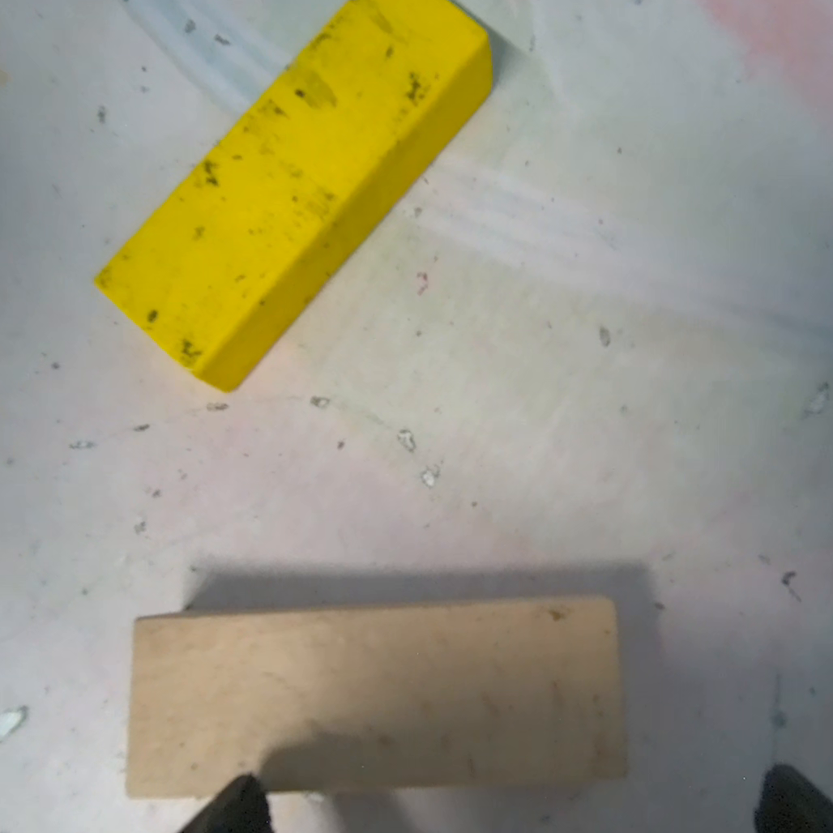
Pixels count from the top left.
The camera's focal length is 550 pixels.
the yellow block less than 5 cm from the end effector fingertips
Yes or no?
No.

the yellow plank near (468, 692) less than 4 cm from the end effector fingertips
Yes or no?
Yes.

